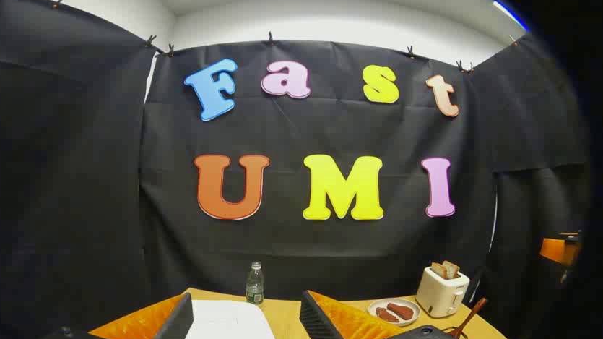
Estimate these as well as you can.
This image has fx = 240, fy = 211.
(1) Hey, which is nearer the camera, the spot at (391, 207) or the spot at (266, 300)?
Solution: the spot at (266, 300)
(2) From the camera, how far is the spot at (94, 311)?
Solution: approx. 43.9 centimeters
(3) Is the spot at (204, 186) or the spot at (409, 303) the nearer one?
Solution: the spot at (409, 303)
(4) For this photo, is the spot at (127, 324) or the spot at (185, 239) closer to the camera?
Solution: the spot at (127, 324)
